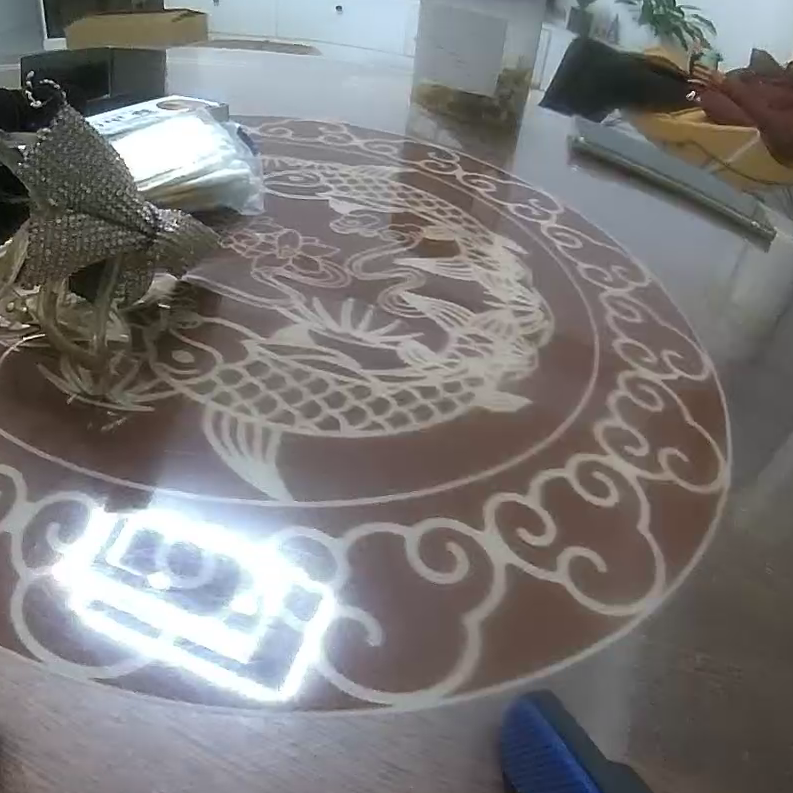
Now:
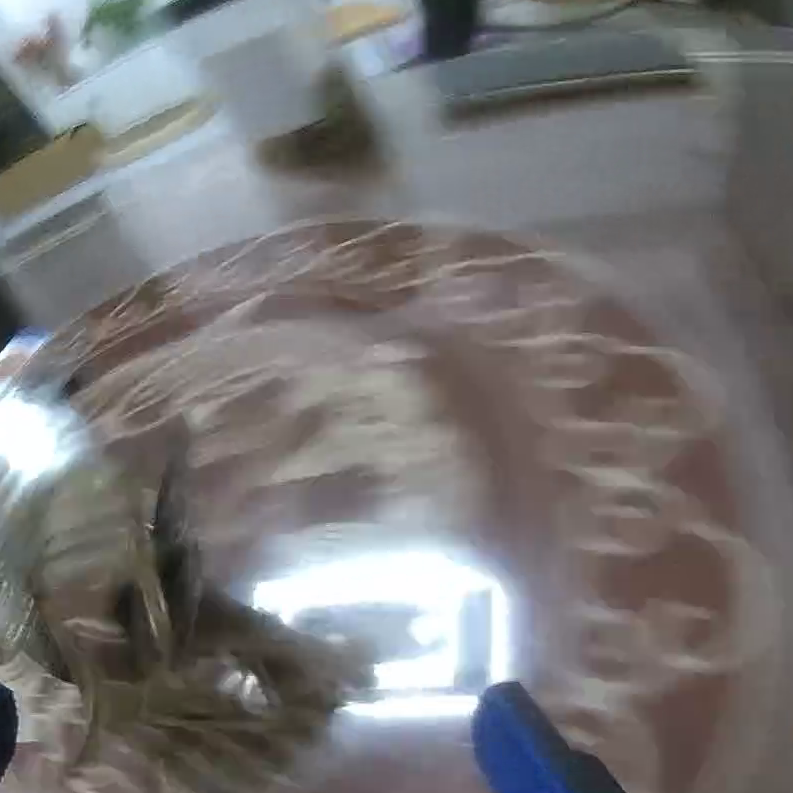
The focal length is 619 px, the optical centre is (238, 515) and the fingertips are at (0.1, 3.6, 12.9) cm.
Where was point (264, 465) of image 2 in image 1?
[398, 253]
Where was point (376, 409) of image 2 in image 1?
[495, 264]
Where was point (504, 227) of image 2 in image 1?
[602, 228]
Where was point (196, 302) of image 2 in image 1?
[348, 149]
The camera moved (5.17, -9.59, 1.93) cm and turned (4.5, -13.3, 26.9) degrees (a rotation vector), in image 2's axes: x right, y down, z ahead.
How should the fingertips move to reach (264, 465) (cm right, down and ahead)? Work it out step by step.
In image 1: (398, 253)
Lens distortion: too large to triangulate
Depth ≈ 18.9 cm
Right of the camera = (x - centre x) × depth / focal length = (264 - 238) × 18.9 / 619 = 0.8 cm
Down from the camera = (y - centre y) × depth / focal length = (465 - 515) × 18.9 / 619 = -1.5 cm
From the fingertips = (right, down, depth) - fingertips = (0.8, -1.5, 18.9) - (0.1, 3.6, 12.9) = (0.7, -5.1, 6.0) cm
Is that point where the fingertips would close? no
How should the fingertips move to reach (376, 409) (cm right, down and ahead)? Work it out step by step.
In image 1: (495, 264)
Lens distortion: too large to triangulate
Depth ≈ 18.0 cm
Right of the camera = (x - centre x) × depth / focal length = (376 - 238) × 18.0 / 619 = 4.0 cm
Down from the camera = (y - centre y) × depth / focal length = (409 - 515) × 18.0 / 619 = -3.1 cm
From the fingertips = (right, down, depth) - fingertips = (4.0, -3.1, 18.0) - (0.1, 3.6, 12.9) = (3.9, -6.7, 5.1) cm
Is that point where the fingertips would close? no
